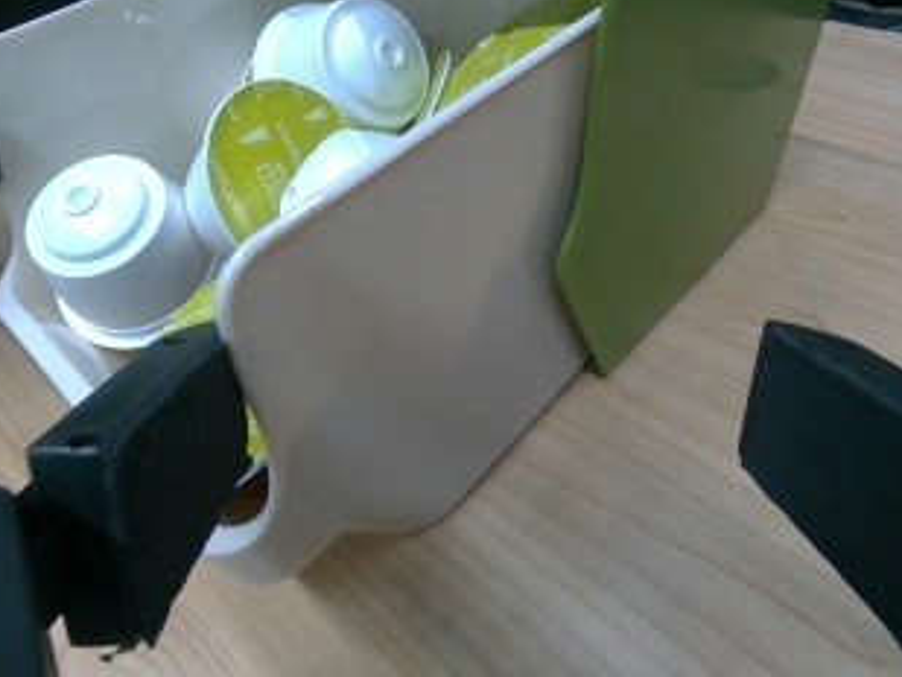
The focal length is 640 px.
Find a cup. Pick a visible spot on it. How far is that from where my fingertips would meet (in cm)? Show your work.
Where the fingertips would meet: pixel (481, 363), depth ≈ 11.2 cm
Cup: pixel (121, 255), depth ≈ 15.7 cm
Ahead = object depth - fingertip depth = 15.7 - 11.2 = 4.5 cm
Right of the fingertips ≈ -8.6 cm
Down from the fingertips ≈ -2.4 cm
Distance = √(ahead² + right² + down²) = √(4.5² + (-8.6)² + (-2.4)²) = 10.0 cm
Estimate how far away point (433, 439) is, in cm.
14.4
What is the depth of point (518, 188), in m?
0.127
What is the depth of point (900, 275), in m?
0.222
